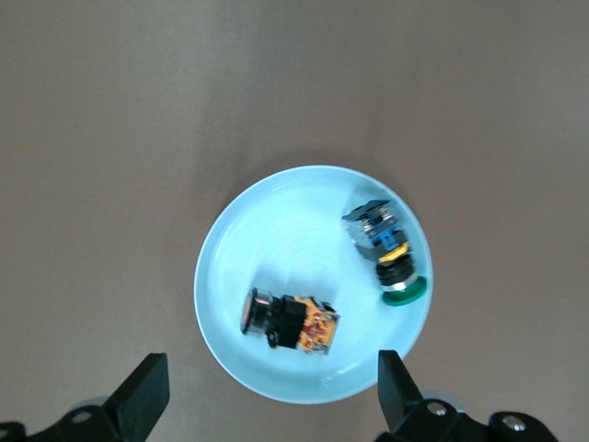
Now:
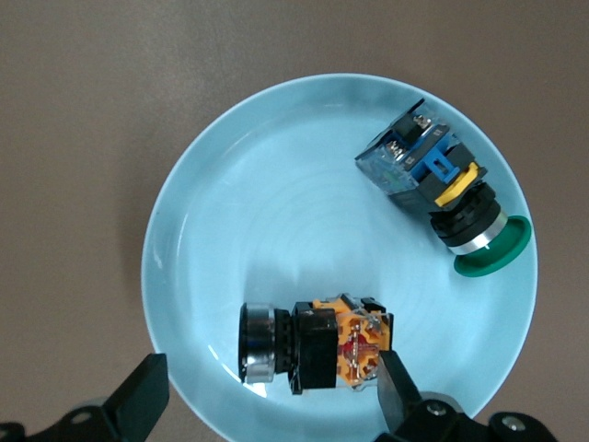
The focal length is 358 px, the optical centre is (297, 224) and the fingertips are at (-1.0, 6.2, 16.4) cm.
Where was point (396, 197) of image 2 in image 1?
[359, 248]
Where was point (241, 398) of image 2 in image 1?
[234, 343]
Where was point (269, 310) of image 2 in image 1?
[269, 296]
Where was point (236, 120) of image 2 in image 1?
[278, 177]
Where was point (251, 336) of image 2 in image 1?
[256, 308]
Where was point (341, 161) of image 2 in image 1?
[332, 216]
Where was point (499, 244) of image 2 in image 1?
[409, 290]
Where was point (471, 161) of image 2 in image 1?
[406, 241]
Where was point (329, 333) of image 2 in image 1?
[300, 317]
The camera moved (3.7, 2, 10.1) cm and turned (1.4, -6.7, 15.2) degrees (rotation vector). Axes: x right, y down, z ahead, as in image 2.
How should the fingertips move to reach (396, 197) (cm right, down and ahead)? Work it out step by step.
In image 1: (359, 248)
Lens distortion: small
Without the rotation = (359, 248) rotated by (-1.4, 6.7, -15.2) degrees = (408, 234)
Disparity in y = 234 - 197 = 37 px
Pixels from centre = 234 - 224 = 10 px
Depth = (focal length * move down - pixels from centre * move ahead) / disparity = (358 * 2 - 10 * 10.1) / 37 = (716 - 101) / 37 = 615 / 37 = 16.6 cm
Right of the camera = (x - centre x) * depth / focal length = (396 - 297) * 16.6 / 358 = 4.6 cm
Down from the camera = (y - centre y) * depth / focal length = (197 - 224) * 16.6 / 358 = -1.3 cm
From the fingertips = (right, down, depth) - fingertips = (4.6, -1.3, 16.6) - (-1.0, 6.2, 16.4) = (5.6, -7.5, 0.2) cm
Between the fingers? no
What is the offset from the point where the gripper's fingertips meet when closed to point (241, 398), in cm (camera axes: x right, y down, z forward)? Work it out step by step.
In image 1: (234, 343)
Lens distortion: small
Without the rotation = (234, 343) rotated by (-1.4, 6.7, -15.2) degrees = (310, 359)
Disparity in x = 310 - 241 = 69 px
Pixels from centre = 310 - 297 = 13 px
Depth = (focal length * move right - pixels from centre * move ahead) / disparity = (358 * 3.7 - 13 * 10.1) / 69 = (1324.6 - 131.3) / 69 = 1193.3 / 69 = 17.3 cm
Right of the camera = (x - centre x) * depth / focal length = (241 - 297) * 17.3 / 358 = -2.7 cm
Down from the camera = (y - centre y) * depth / focal length = (398 - 224) * 17.3 / 358 = 8.4 cm
From the fingertips = (right, down, depth) - fingertips = (-2.7, 8.4, 17.3) - (-1.0, 6.2, 16.4) = (-1.7, 2.2, 0.9) cm
Between the fingers? no
